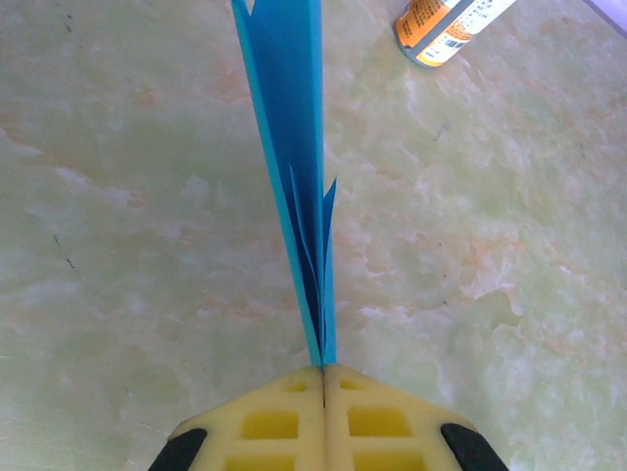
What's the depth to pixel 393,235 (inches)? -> 10.1 inches
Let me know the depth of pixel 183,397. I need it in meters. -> 0.182 meters
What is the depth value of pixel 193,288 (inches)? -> 7.7 inches
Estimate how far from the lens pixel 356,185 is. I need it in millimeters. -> 253 millimeters
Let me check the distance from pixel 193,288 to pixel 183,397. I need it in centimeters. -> 5.2 centimeters
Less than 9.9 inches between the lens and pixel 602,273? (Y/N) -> N
